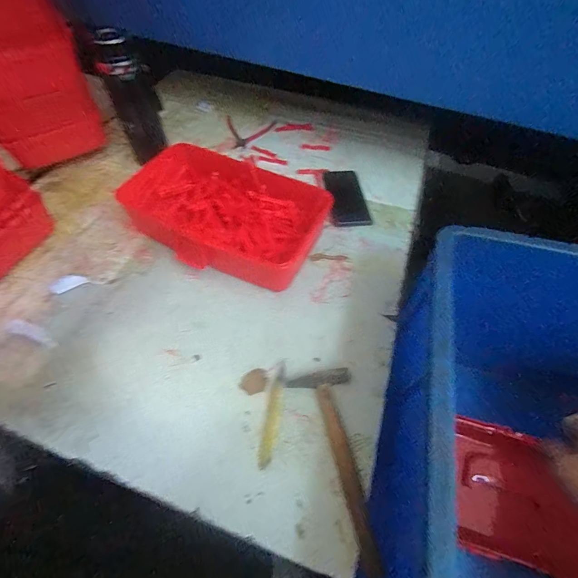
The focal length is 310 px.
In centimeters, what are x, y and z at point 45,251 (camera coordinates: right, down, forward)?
(-45.2, -7.0, 58.3)

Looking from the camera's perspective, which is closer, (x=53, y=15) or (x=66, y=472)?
(x=53, y=15)

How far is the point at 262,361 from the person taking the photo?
1.535 feet

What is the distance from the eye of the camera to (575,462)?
0.950 ft

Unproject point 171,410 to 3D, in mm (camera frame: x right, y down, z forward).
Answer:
(-163, 168, 434)

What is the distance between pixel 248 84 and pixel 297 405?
912mm

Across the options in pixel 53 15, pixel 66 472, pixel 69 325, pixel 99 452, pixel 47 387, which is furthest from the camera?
pixel 66 472

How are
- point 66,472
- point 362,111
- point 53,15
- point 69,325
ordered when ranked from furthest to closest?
point 362,111
point 66,472
point 53,15
point 69,325

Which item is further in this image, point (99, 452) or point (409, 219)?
point (409, 219)

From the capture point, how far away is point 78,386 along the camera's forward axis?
451 millimetres

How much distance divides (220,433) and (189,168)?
1.603 ft

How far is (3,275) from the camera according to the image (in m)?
0.543

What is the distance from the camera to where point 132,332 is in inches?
19.58

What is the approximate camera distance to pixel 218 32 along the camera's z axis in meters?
0.626

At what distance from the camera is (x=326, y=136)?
2.632ft

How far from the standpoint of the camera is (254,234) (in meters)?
0.571

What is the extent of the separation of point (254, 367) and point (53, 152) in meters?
0.648

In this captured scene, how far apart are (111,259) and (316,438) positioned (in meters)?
0.471

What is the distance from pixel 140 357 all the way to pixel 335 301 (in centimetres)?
31.8

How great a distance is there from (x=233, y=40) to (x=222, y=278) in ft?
1.620

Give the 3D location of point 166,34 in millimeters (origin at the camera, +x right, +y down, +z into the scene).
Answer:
(-247, -513, 633)

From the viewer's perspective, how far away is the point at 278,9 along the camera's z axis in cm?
57.2

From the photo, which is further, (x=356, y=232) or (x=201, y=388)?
(x=356, y=232)
